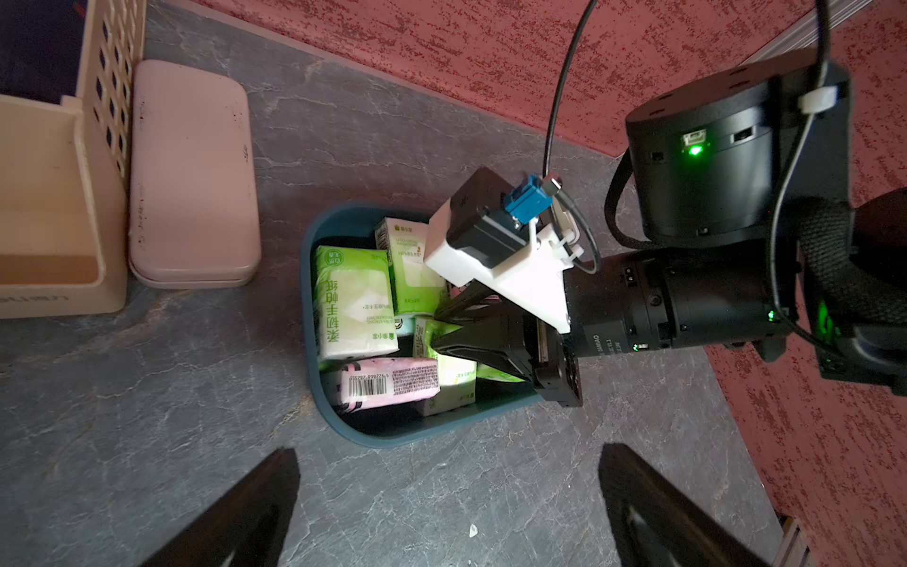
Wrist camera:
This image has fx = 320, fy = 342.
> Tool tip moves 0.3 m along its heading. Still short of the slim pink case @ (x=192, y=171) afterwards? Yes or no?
No.
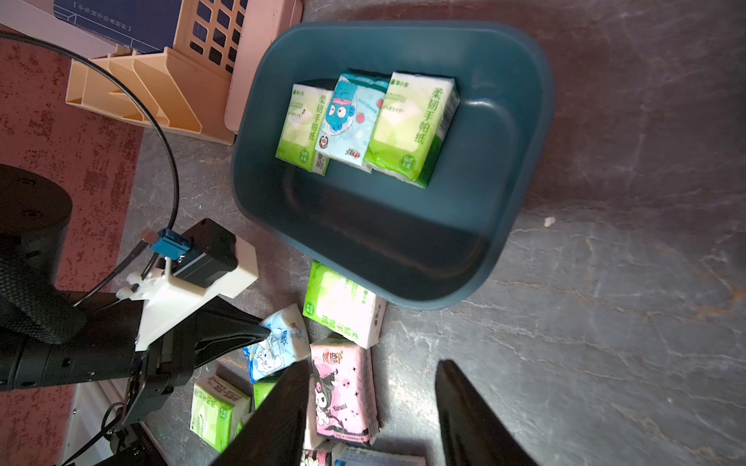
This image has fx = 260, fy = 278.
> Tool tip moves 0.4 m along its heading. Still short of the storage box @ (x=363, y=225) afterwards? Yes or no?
No.
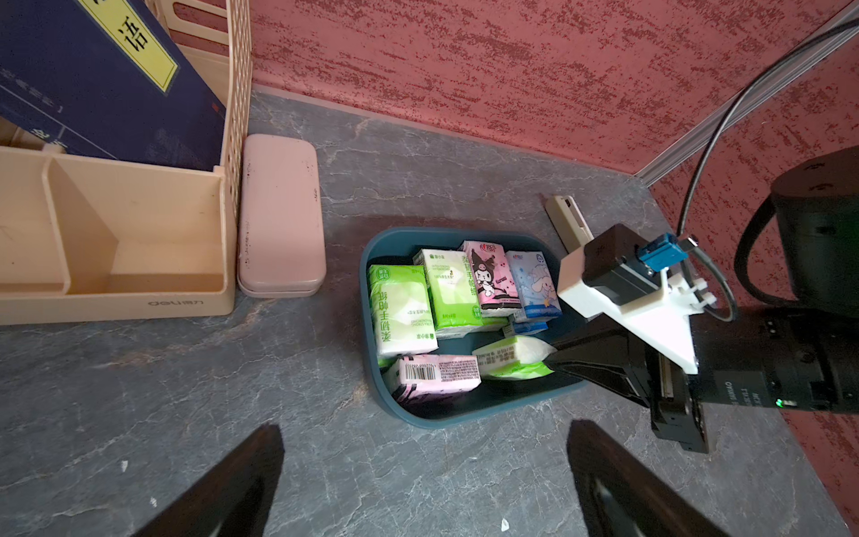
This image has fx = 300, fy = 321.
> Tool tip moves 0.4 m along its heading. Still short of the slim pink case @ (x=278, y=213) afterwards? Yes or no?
No.
